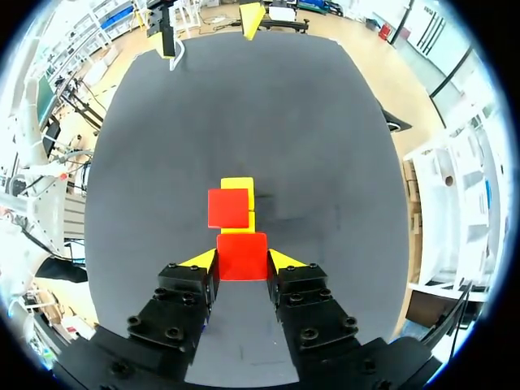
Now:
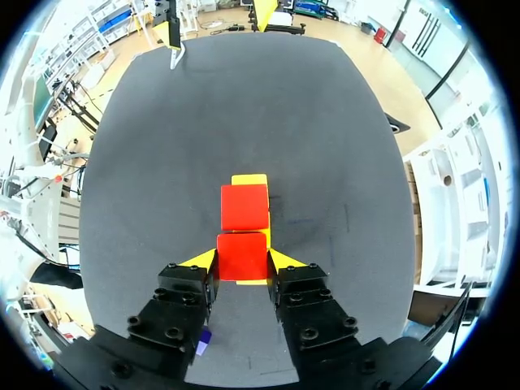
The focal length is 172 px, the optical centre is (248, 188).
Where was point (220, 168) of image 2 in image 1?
[216, 168]
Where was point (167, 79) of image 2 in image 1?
[167, 79]
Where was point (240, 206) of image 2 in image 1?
[227, 207]
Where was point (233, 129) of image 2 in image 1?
[229, 130]
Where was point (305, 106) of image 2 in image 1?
[301, 107]
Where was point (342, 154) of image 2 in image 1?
[336, 154]
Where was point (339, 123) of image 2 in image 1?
[334, 124]
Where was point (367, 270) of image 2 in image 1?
[359, 270]
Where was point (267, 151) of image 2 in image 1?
[262, 151]
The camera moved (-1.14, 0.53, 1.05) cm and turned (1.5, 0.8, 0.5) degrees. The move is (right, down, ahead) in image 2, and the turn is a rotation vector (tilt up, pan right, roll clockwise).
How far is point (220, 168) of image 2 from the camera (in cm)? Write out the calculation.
In image 1: (216, 168)
Lens distortion: small
Corrected for the turn = (216, 168) rotated by (-1.5, -0.8, -0.5) degrees = (213, 173)
Parallax in x = 213 - 220 = -7 px, too small to triangulate
Depth by eye: about 24.4 cm
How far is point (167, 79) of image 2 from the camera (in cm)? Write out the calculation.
In image 1: (167, 79)
Lens distortion: too large to triangulate
Depth by eye: about 30.1 cm
